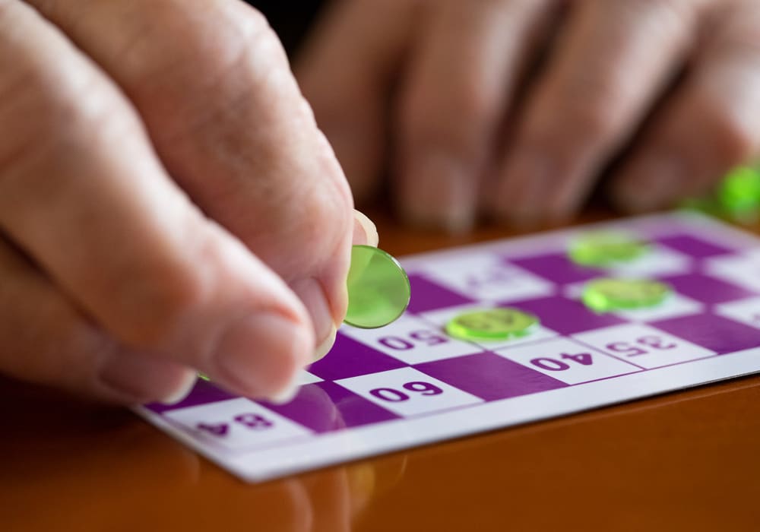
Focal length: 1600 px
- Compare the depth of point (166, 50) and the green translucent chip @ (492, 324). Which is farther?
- The green translucent chip @ (492, 324).
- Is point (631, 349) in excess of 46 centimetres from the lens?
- No.
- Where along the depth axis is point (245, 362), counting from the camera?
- Approx. 21.3 centimetres.
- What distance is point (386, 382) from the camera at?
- Approx. 24.5 centimetres.
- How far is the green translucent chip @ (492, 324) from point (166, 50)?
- Approx. 8.2 centimetres.
